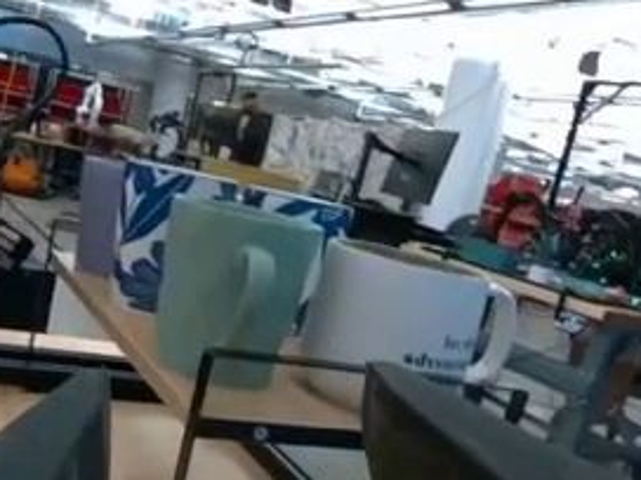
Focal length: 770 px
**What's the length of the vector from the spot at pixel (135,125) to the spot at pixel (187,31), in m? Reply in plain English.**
As the crow flies, the spot at pixel (135,125) to the spot at pixel (187,31) is 0.9 metres.

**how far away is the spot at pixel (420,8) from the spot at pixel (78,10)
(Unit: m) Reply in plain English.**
The direct distance between the spot at pixel (78,10) and the spot at pixel (420,8) works out to 2.5 metres.

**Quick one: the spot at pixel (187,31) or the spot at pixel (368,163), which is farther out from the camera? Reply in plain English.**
Between the spot at pixel (368,163) and the spot at pixel (187,31), the greater distance from the camera belongs to the spot at pixel (187,31).

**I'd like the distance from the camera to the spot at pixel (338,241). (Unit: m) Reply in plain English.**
The distance from the camera to the spot at pixel (338,241) is 0.5 metres.

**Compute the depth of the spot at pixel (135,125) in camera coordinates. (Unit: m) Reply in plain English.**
The camera is separated from the spot at pixel (135,125) by 5.5 metres.

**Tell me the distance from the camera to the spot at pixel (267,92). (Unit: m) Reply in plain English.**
Relative to the camera, the spot at pixel (267,92) sits at a depth of 5.8 metres.

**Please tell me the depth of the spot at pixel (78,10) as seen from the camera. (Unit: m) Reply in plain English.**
The spot at pixel (78,10) appears at a camera distance of 5.7 metres.

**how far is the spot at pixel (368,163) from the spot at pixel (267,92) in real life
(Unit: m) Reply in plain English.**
In the real scene, the spot at pixel (267,92) and the spot at pixel (368,163) are separated by 1.2 metres, point to point.

